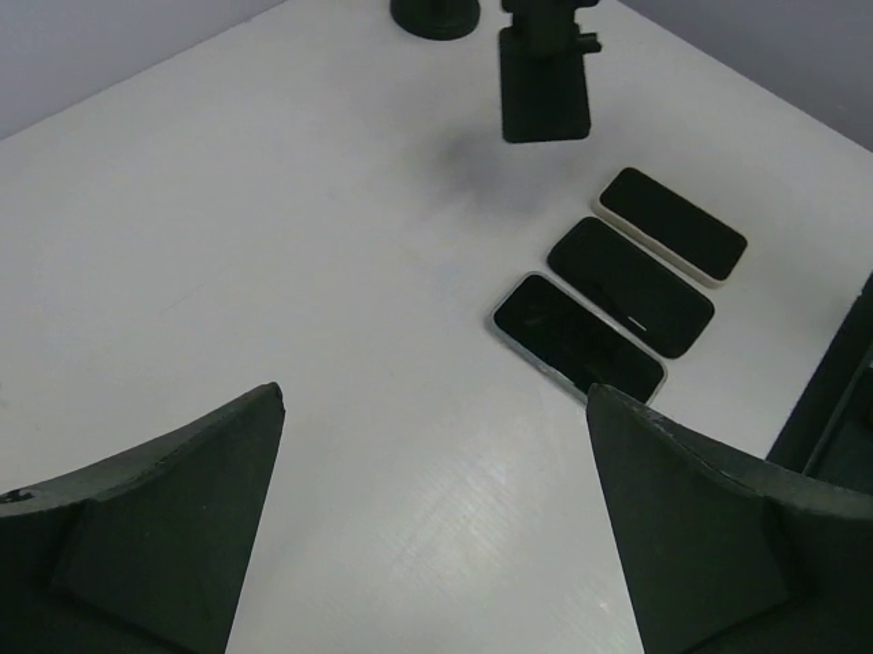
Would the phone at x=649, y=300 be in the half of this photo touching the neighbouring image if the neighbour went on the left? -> no
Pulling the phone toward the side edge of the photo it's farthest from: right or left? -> left
